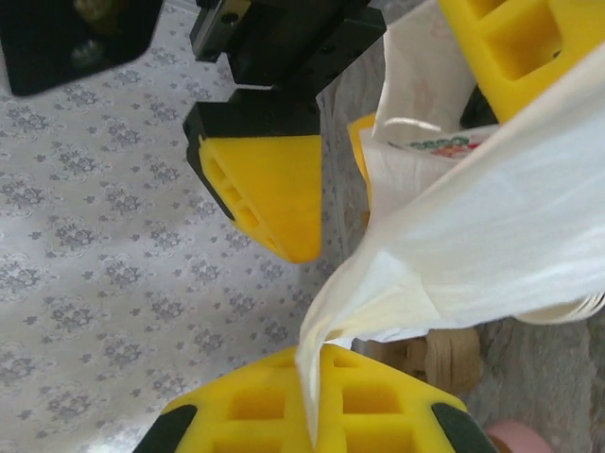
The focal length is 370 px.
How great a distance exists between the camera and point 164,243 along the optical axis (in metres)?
0.611

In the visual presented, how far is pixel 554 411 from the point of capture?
45.0cm

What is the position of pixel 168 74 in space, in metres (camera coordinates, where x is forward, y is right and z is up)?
(0.688, -0.258, 0.286)

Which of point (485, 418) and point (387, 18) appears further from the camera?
point (387, 18)

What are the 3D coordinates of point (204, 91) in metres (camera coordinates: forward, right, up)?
(0.722, -0.200, 0.266)

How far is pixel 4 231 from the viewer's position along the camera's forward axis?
1.624ft

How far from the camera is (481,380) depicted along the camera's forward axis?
1.731 ft

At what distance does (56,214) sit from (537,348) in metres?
0.685

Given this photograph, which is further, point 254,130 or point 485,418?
point 485,418

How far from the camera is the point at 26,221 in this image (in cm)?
51.2

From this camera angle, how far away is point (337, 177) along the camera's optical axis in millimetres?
822

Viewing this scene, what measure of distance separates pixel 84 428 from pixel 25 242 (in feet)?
0.875

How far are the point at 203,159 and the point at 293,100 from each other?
0.171 feet

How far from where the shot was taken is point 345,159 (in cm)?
79.7

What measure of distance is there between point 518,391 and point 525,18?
54.8cm

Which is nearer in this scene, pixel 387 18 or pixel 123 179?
pixel 123 179

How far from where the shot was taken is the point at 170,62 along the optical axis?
694mm

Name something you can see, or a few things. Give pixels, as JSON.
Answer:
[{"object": "thin white napkin", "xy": [491, 237]}]
